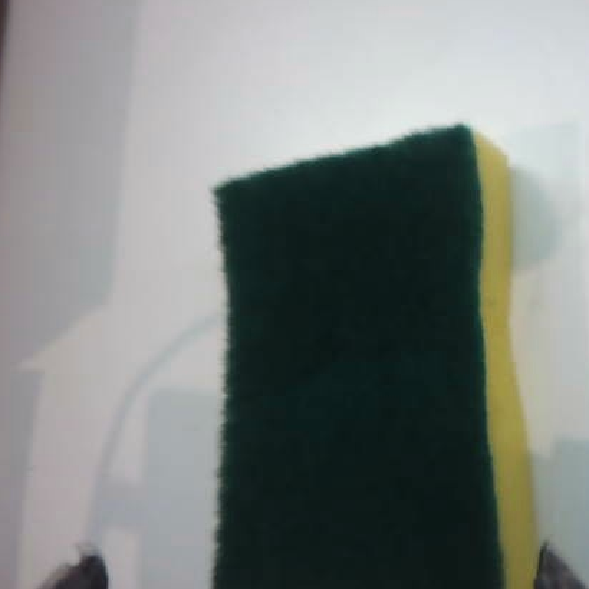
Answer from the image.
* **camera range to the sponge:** 14.7 cm.
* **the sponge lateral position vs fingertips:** 0.3 cm right.
